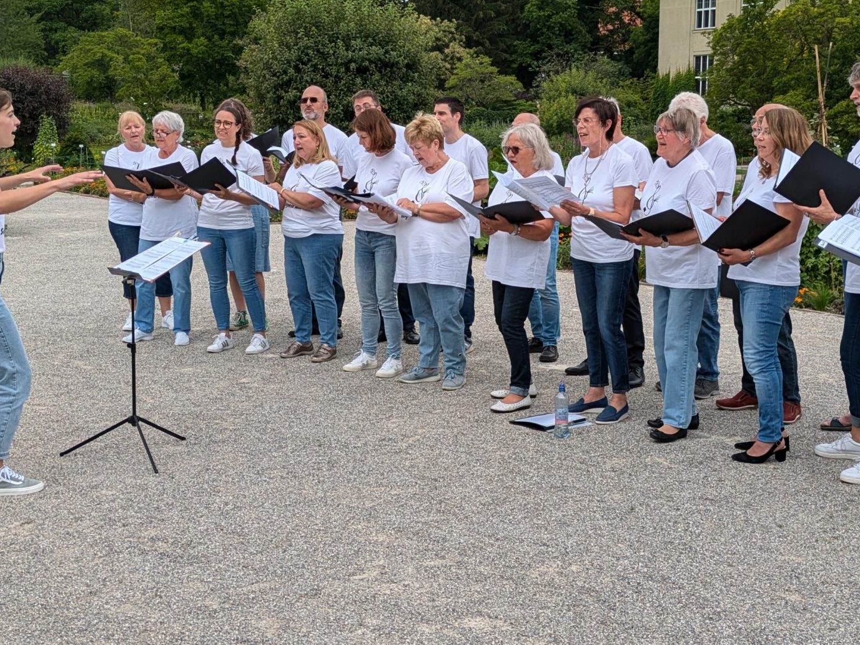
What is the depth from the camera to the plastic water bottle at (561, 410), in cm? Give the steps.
Edges: (563, 383), (561, 438)
True size parallel to the image plane ≈ 33.1 cm
Apparent size = √((563 - 561)² + (438 - 383)²) = 55 px
Focal length ≈ 1040 px
Distance = focal length × true size / apparent size = 1040 × 33.1 / 55 = 625.9 cm
